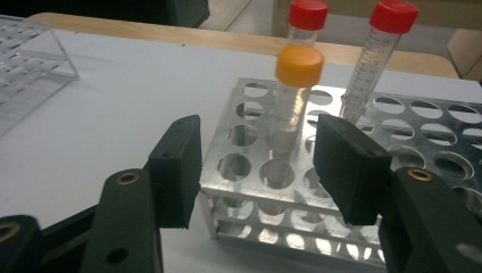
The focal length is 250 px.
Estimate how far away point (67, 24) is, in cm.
49.1
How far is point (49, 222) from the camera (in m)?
0.19
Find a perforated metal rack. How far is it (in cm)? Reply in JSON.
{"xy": [268, 218], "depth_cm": 14.5}
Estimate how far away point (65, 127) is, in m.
0.26
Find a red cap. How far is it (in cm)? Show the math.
Location: (312, 14)
Endpoints: (289, 15), (325, 15)
Apparent span = 325 − 289 = 36 px
Physical span ≈ 2.0 cm
Distance from the camera = focal length × physical span / apparent span = 250 × 2.0 / 36 = 13.9 cm
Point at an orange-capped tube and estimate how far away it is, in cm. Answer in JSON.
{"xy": [300, 59], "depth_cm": 10.7}
